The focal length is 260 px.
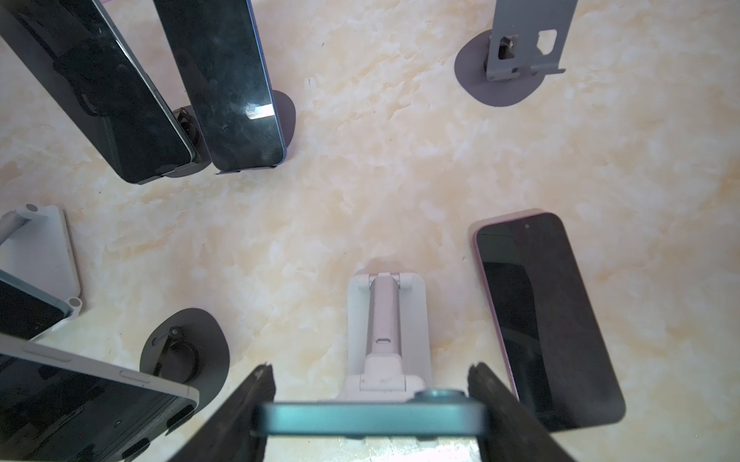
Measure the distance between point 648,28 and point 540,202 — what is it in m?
0.204

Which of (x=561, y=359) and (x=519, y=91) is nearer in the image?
(x=561, y=359)

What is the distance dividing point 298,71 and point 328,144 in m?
0.097

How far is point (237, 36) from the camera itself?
0.662 ft

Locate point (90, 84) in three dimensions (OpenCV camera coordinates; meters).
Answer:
(-0.217, -0.107, 0.201)

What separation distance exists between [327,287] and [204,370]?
127 millimetres

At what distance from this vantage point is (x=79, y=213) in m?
0.282

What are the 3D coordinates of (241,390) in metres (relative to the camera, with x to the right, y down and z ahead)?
(-0.040, 0.046, 0.080)

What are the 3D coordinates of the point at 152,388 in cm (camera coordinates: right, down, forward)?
(-13.0, 8.8, 15.4)

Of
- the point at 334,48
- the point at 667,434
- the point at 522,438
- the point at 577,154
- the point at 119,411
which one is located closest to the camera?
the point at 522,438

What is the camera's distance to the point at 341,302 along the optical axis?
22.9cm

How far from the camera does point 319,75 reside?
11.30 inches

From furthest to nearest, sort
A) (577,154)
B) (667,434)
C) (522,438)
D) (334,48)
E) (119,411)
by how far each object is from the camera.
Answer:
1. (334,48)
2. (577,154)
3. (667,434)
4. (119,411)
5. (522,438)

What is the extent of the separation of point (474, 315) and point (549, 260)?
0.232 feet

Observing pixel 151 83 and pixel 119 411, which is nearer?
pixel 119 411

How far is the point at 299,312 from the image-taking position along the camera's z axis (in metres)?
0.230

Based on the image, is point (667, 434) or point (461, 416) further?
point (667, 434)

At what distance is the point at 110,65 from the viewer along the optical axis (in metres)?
0.198

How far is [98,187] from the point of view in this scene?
0.287 meters

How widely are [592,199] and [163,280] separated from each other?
0.399 metres

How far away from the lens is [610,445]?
18.4cm

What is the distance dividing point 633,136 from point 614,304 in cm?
14.2

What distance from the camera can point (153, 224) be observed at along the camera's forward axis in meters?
0.268
